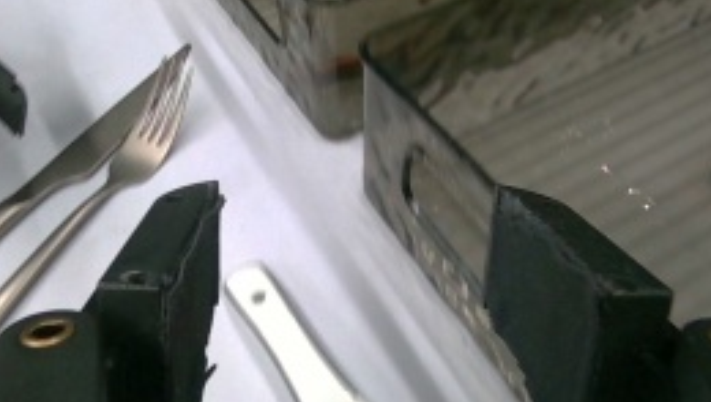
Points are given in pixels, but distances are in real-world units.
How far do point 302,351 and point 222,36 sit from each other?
0.627ft

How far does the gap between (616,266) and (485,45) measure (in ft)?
0.576

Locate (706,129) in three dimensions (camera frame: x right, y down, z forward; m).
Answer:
(0.152, -0.031, 0.274)

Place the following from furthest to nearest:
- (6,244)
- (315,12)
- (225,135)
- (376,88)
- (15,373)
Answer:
(225,135) > (6,244) > (315,12) > (376,88) > (15,373)

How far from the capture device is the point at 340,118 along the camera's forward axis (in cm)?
26.3

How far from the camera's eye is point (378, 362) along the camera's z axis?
211 millimetres

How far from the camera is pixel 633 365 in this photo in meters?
0.074

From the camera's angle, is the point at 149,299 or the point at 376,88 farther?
the point at 376,88

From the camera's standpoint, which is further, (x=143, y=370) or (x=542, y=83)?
(x=542, y=83)

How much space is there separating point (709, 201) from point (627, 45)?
0.087 meters

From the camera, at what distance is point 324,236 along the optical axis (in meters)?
0.242

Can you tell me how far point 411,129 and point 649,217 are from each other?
118 millimetres

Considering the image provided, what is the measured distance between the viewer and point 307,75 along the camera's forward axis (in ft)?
0.822

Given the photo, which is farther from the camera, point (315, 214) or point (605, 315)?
point (315, 214)

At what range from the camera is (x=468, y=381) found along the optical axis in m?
0.207

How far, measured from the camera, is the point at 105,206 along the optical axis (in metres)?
0.252

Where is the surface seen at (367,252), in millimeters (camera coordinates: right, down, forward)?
(4, 20, 237)

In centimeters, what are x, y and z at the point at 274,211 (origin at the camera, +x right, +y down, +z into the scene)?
(-3.5, 0.5, 24.9)

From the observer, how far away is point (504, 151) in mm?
267

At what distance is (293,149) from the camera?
27.0cm

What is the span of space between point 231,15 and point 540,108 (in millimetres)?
166

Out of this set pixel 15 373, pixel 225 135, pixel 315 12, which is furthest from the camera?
pixel 225 135

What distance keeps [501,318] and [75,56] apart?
0.294m
